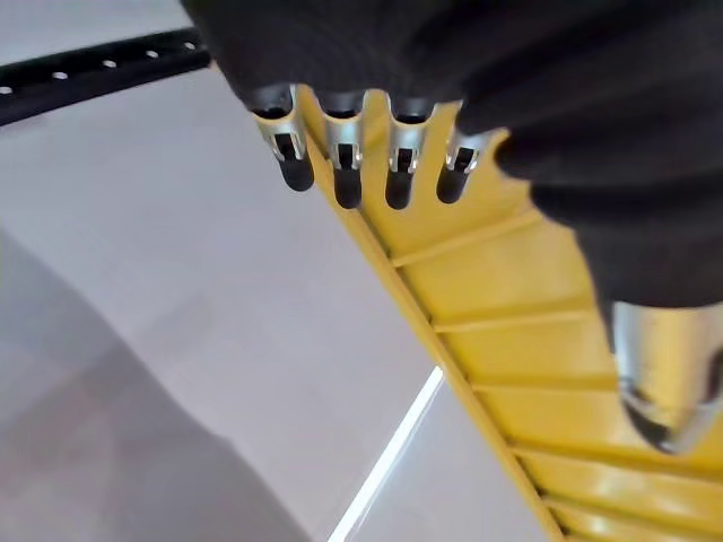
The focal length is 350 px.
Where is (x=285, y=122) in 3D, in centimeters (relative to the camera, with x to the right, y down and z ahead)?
(-2.7, -5.5, 11.5)

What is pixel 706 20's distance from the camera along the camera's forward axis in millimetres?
72

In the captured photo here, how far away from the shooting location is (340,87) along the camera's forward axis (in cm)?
7.3

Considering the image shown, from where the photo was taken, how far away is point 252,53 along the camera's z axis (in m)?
0.069

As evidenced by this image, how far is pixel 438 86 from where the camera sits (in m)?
0.071

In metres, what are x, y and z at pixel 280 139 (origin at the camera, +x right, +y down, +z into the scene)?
(-0.030, -0.051, 0.120)

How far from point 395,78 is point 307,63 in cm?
1.7

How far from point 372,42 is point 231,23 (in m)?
0.027

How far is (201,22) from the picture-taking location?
6.8 centimetres

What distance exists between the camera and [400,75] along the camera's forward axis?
69 mm

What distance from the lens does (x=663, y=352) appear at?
0.628 ft

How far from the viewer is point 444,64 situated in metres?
0.067

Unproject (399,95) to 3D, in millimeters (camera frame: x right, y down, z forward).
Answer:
(6, -41, 74)

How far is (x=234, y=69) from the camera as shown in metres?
0.075

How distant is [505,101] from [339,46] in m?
0.035

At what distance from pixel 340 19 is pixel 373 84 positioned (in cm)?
3.6
